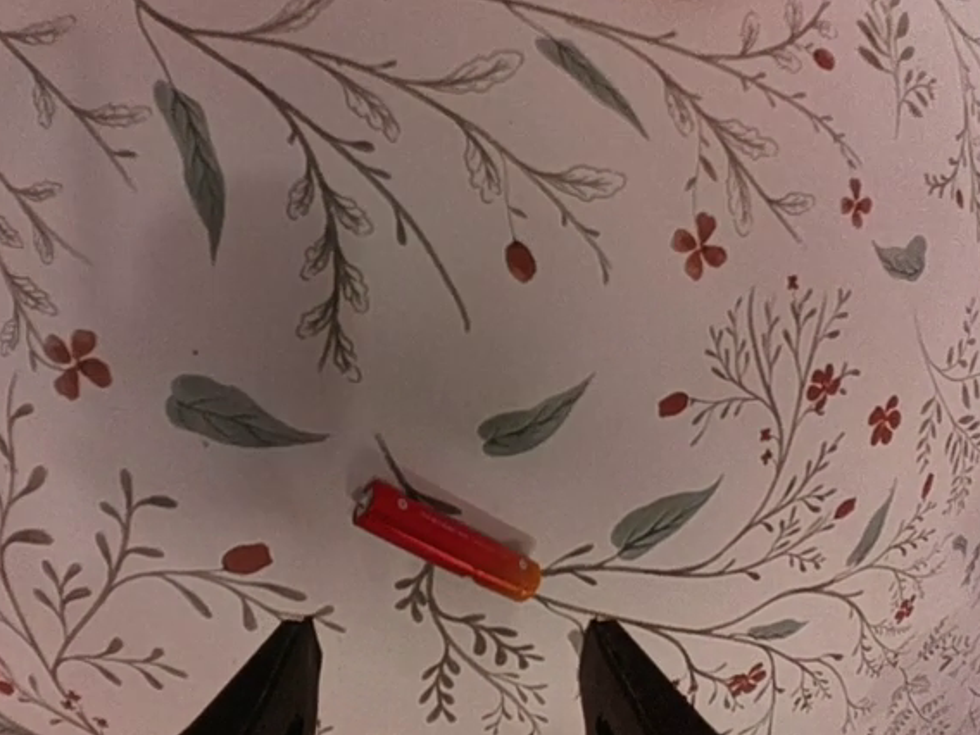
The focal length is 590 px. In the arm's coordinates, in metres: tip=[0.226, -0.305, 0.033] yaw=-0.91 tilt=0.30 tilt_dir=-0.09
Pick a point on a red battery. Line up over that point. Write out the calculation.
Red battery: pixel (446, 540)
Where the gripper would land: (420, 558)
Offset right in the image ~ 0.003 m
Offset up in the image ~ 0.009 m
Image right, in the arm's axes = (cos(yaw), sin(yaw)) = (cos(-0.91), sin(-0.91)) = (0.614, -0.790)
Image up, in the arm's axes = (-sin(yaw), cos(yaw)) = (0.790, 0.614)
Move = offset right * image right + offset up * image up = 0.003 * (0.614, -0.790) + 0.009 * (0.790, 0.614) = (0.009, 0.003) m
New position = tip + move = (0.226, -0.305) + (0.009, 0.003) = (0.235, -0.302) m
Distance to move = sqrt(0.009**2 + 0.003**2) = 0.009 m
Lined up already (within 0.02 m)? 0.009 < 0.02, so yes
